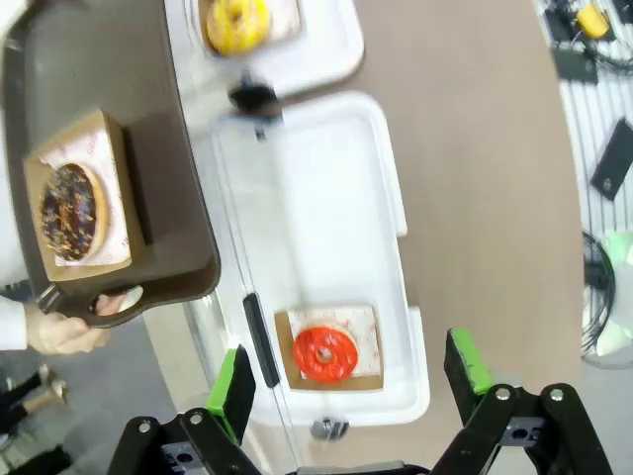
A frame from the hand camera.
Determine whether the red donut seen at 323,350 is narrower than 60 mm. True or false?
false
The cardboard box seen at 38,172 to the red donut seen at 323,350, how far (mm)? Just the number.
420
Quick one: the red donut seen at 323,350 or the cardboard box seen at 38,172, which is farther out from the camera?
red donut
